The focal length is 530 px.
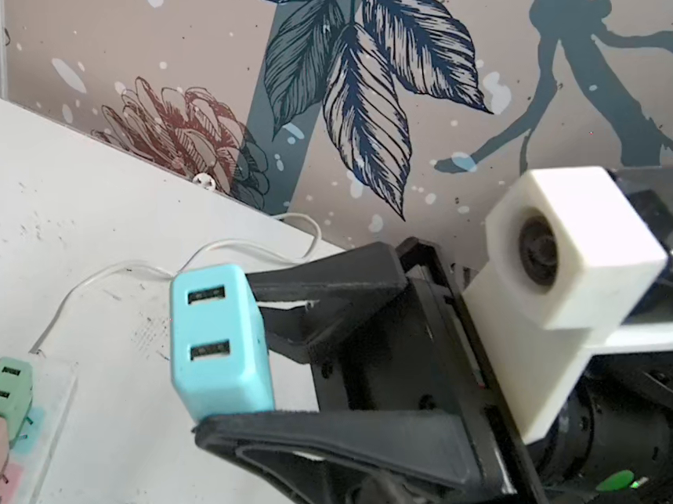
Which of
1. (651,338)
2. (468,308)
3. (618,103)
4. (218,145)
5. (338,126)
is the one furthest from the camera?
(218,145)

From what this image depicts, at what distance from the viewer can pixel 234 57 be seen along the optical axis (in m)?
0.624

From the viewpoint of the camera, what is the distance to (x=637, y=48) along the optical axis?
0.569 meters

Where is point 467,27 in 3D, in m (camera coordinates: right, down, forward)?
(0.123, -0.212, 0.571)

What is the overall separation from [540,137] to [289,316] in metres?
0.480

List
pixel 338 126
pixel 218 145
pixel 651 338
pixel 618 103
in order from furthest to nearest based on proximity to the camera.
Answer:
pixel 218 145, pixel 338 126, pixel 618 103, pixel 651 338

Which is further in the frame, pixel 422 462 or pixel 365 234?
pixel 365 234

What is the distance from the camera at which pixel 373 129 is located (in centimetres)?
65.4

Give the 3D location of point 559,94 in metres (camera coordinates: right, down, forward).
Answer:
(0.209, -0.151, 0.603)

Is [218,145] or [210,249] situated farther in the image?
[218,145]

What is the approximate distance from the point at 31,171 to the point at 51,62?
0.201 meters

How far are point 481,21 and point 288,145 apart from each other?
248 millimetres

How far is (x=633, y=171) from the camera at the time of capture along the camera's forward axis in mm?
164

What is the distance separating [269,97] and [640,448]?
499mm

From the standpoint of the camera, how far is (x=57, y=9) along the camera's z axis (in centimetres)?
62.7

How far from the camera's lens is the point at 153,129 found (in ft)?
2.331

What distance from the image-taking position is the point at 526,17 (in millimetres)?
560

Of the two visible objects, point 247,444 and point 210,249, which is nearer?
point 247,444

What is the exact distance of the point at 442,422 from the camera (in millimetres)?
186

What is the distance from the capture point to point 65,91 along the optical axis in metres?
0.704

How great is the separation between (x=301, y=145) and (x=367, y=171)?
0.086m

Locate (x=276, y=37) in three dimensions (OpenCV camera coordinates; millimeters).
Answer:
(-69, -233, 601)

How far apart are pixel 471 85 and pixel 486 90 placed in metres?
0.016
